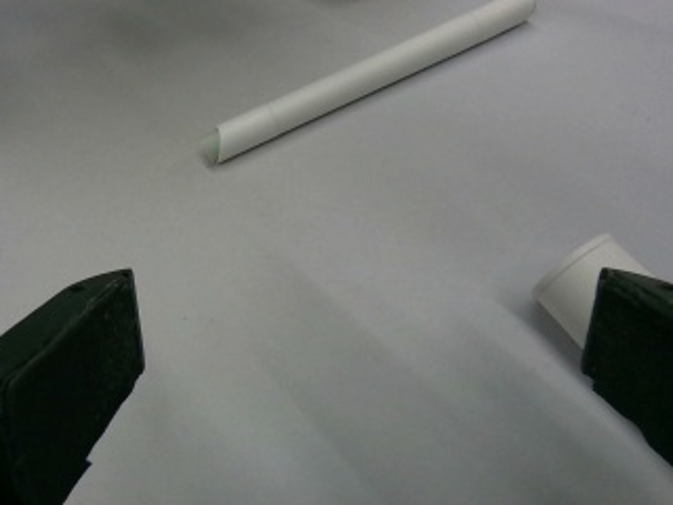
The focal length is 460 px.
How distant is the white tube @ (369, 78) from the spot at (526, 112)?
~6.0cm
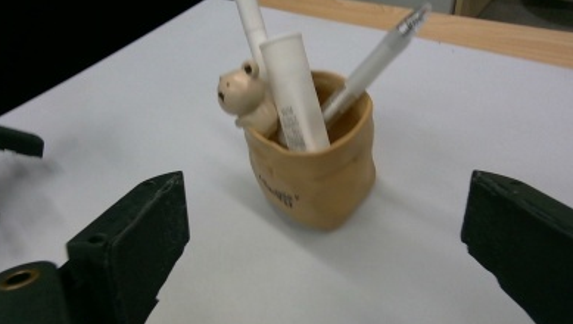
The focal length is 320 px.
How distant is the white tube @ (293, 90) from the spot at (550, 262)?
~13.2cm
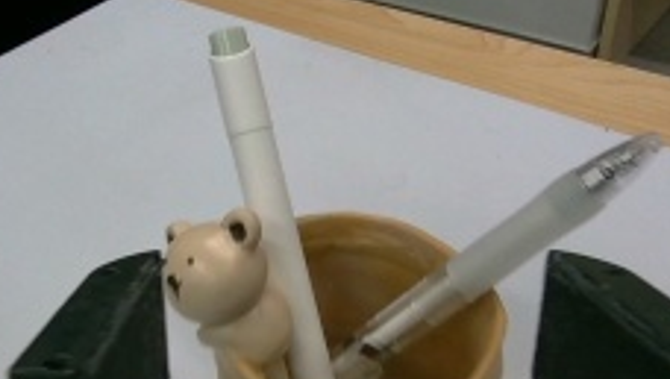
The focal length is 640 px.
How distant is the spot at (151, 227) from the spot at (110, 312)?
~24.1cm
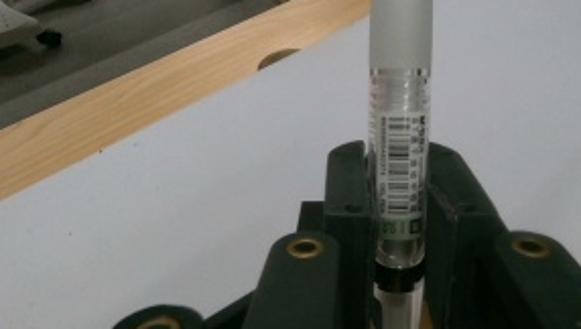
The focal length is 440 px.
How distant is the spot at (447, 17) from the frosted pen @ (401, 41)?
~29.6cm
